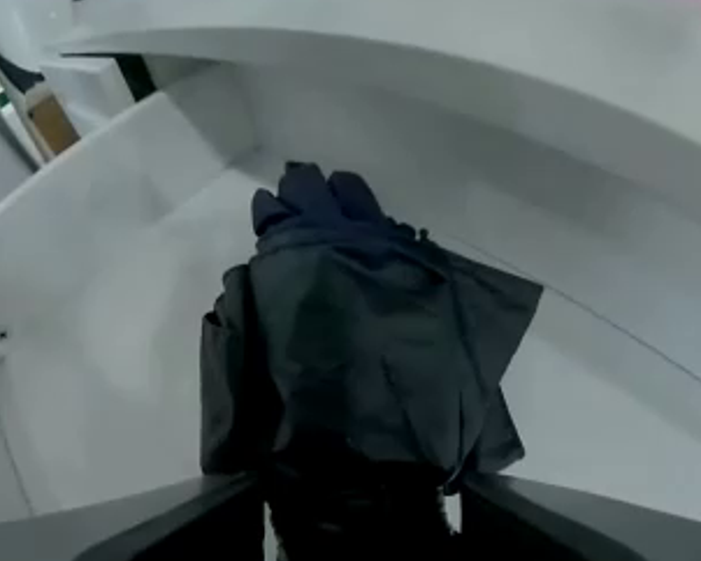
From where the picture was taken, the point at (555, 499) is about 0.07 m away.
Out of the point at (133, 508) and the point at (103, 170), closest to the camera is the point at (133, 508).
In this image, the depth of the point at (156, 130) is roughly 0.23 m.
